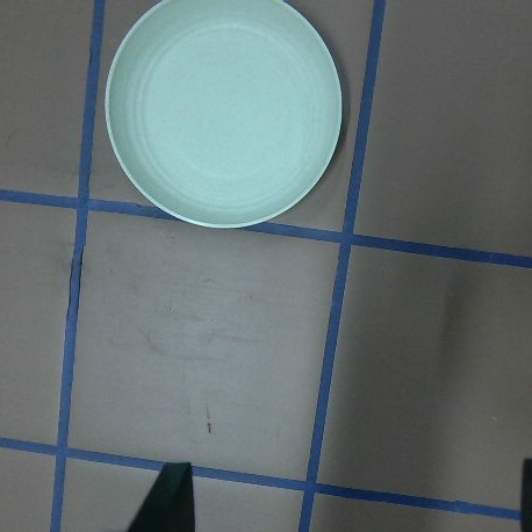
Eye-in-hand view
Should you shift left or right to be lined up with the plate @ 225,109?
left
The plate @ 225,109: how far in front of the fingers, along the direction the hand points?
~33.4 cm
In the camera on the hand, the plate @ 225,109 is how much up or down from the gripper center line?
up 17.4 cm
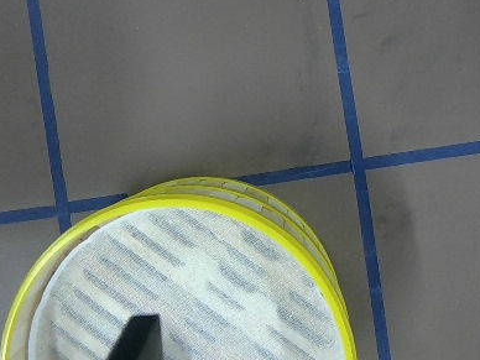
Should you shift left or right to be lined up with the steamer @ 183,309?
left
The steamer @ 183,309: how far in front of the fingers, along the direction the hand points?
~21.7 cm
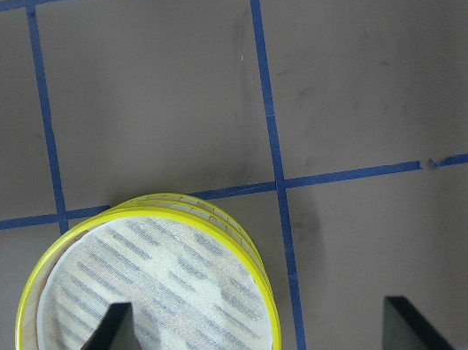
Should you shift left or right to be lined up with the steamer @ 148,292?
left
The steamer @ 148,292: how far in front of the fingers, along the direction the hand points?
~20.5 cm
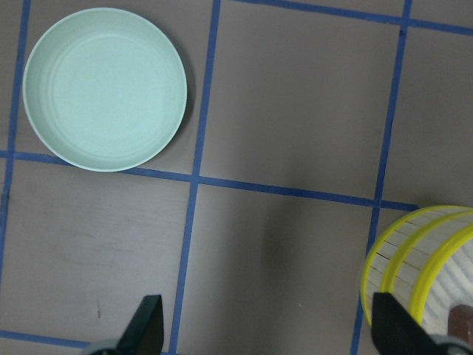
Should you shift left or right to be lined up with the steamer @ 420,265?
right
The plate @ 103,89: how far in front of the fingers, along the direction the hand points?
~29.6 cm
